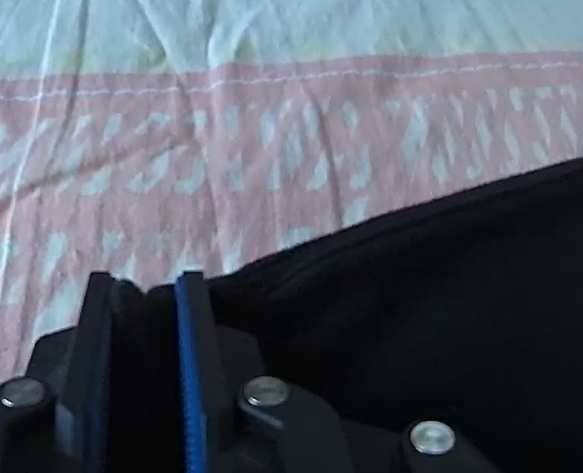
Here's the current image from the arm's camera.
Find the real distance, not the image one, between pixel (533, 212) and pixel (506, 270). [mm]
Roughly 26 millimetres in a straight line.

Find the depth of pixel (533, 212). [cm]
Estimated at 17.1 centimetres.

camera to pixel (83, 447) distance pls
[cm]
About 6.8 centimetres.

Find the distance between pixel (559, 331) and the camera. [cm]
About 14.8 centimetres.

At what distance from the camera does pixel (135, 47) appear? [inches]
7.7 inches or so.

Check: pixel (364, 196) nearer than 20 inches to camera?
Yes

